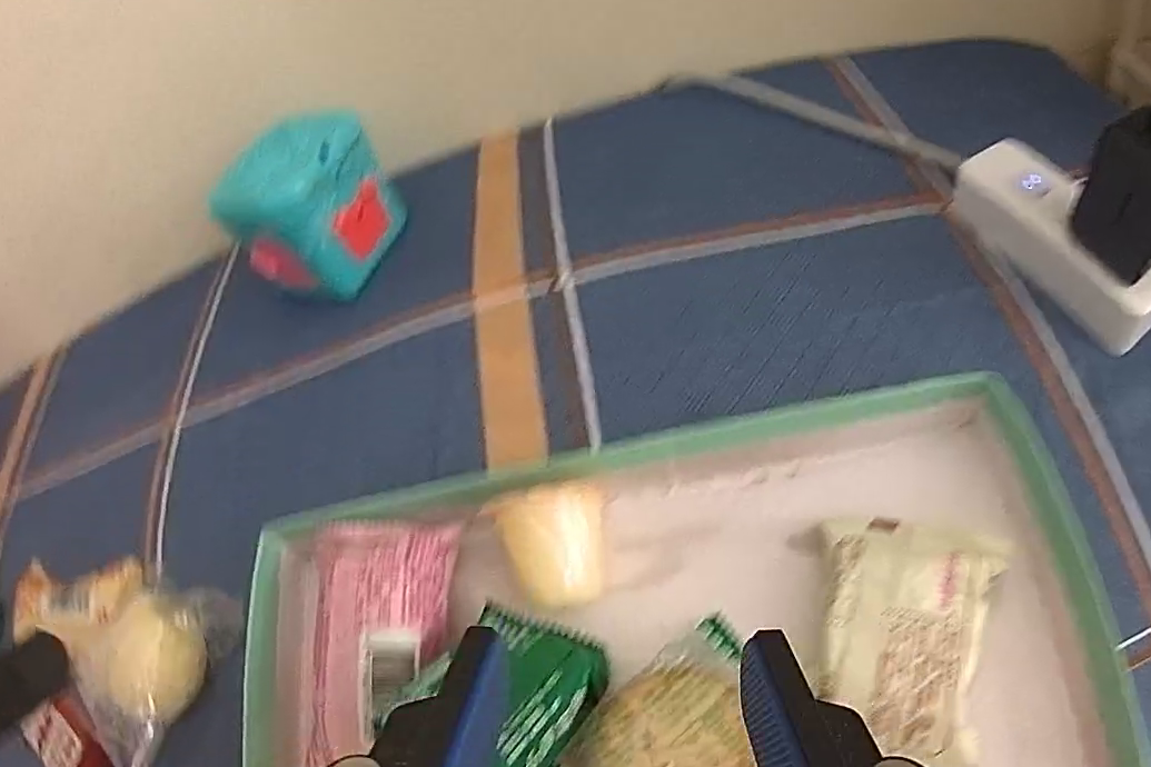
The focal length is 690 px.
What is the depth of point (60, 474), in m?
0.347
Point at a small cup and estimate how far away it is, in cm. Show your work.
Location: (556, 539)
Endpoints: (540, 488), (574, 606)
Apparent size = √((574 - 540)² + (606 - 488)²) = 123 px
Actual size ≈ 4.0 cm
Distance from the camera = focal length × actual size / apparent size = 690 × 4.0 / 123 = 22.4 cm
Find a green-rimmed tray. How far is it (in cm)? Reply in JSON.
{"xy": [954, 465], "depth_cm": 23.1}
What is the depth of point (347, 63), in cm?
33.8
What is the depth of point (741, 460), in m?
0.243
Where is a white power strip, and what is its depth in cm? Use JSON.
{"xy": [1062, 239], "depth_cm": 24.1}
